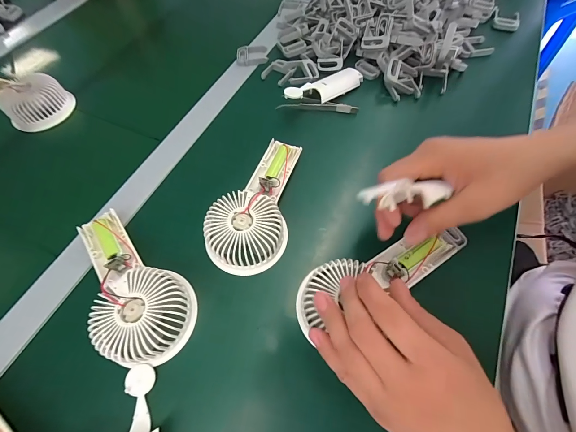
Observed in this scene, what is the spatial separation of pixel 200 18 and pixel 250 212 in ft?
5.146

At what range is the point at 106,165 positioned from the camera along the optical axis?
1.768ft

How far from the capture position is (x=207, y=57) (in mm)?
1701

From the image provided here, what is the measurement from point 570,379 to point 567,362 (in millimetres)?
15

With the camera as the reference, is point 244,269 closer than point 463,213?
No

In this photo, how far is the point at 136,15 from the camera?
71.1cm

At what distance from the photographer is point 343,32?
1.395ft

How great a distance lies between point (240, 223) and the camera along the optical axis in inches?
10.77

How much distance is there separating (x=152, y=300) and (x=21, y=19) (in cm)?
70.5

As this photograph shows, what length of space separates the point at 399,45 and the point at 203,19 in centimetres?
139.3

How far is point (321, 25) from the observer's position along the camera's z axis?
448 mm

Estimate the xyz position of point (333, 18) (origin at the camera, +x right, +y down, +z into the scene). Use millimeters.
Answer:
(76, -331, 466)

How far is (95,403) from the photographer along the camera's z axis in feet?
0.810

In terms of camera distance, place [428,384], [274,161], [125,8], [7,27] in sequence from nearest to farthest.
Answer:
1. [428,384]
2. [274,161]
3. [7,27]
4. [125,8]

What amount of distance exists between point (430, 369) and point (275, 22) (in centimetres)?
55.6

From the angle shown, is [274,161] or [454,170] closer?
[454,170]

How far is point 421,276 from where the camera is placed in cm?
27.0

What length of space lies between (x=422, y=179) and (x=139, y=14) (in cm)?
88.0

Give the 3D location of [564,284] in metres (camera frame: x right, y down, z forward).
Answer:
(0.324, 0.081, 0.337)

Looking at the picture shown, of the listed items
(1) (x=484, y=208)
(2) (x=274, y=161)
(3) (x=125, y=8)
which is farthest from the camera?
(3) (x=125, y=8)

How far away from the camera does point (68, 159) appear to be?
49.9cm

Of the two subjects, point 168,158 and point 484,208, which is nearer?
point 484,208

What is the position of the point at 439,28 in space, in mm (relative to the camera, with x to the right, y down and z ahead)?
(231, -288, 431)
